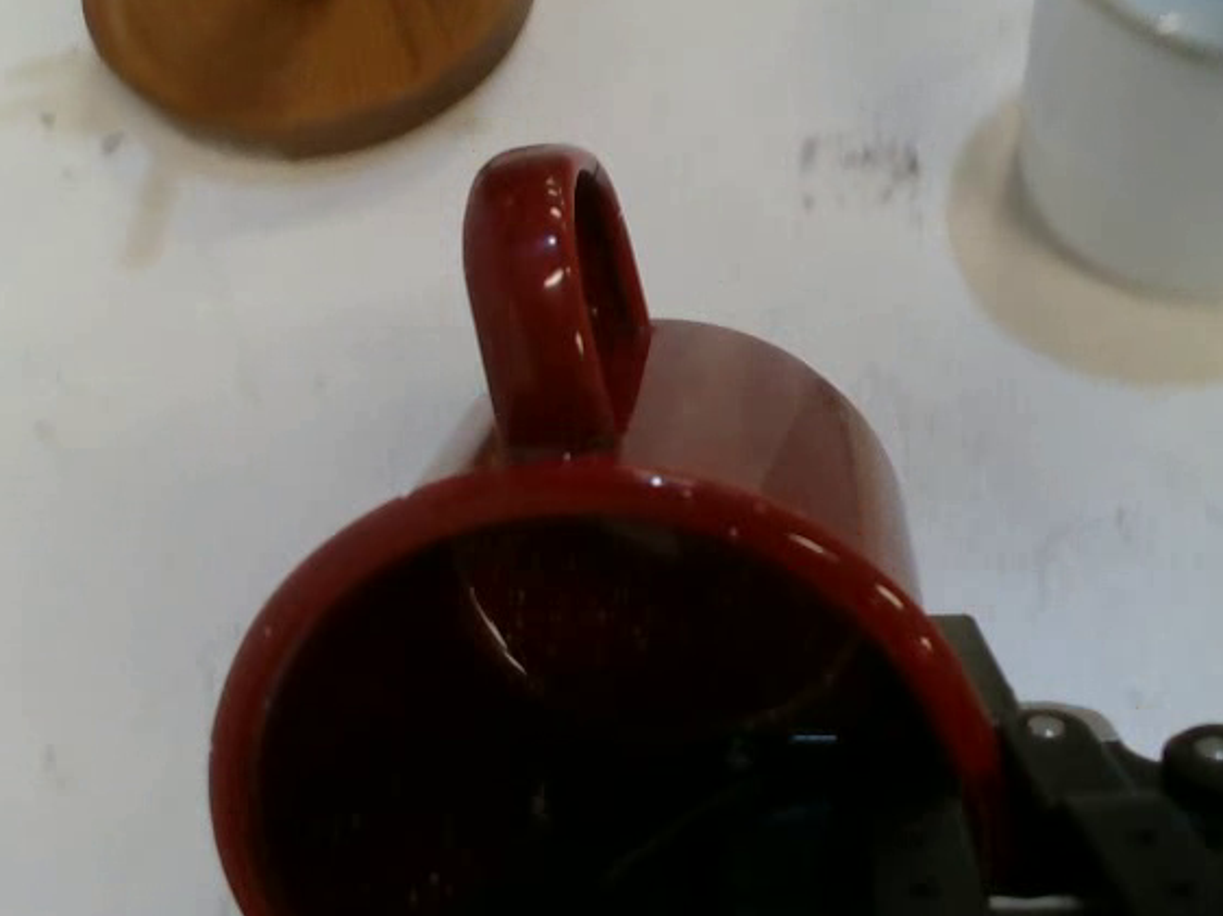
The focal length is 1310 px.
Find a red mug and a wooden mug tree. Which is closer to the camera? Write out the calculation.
Red mug: pixel (608, 586), depth ≈ 19.9 cm
Wooden mug tree: pixel (299, 51), depth ≈ 41.3 cm
Depths: 19.9 < 41.3
Closer: red mug
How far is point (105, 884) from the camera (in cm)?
32.3
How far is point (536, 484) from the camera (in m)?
0.13
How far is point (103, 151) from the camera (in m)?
0.42
